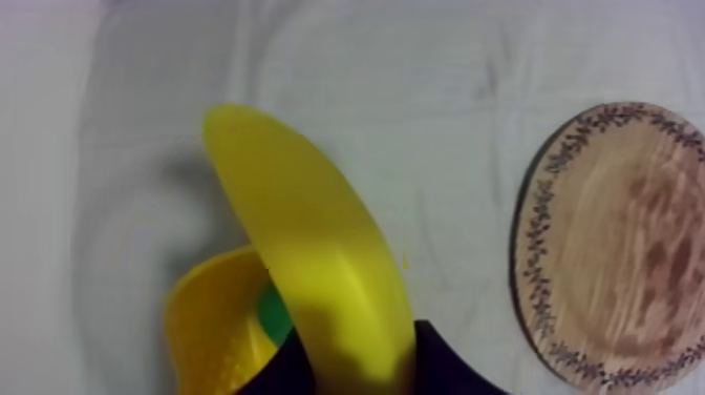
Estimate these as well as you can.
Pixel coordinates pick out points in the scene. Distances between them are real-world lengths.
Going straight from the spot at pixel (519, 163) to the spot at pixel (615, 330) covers 214 mm.
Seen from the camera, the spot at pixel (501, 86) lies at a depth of 399 mm.
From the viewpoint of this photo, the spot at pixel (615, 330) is 356 mm away.
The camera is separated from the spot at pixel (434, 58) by 409 mm.
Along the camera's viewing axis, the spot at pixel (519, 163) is 387 mm out.
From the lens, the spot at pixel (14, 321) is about 331 mm away.
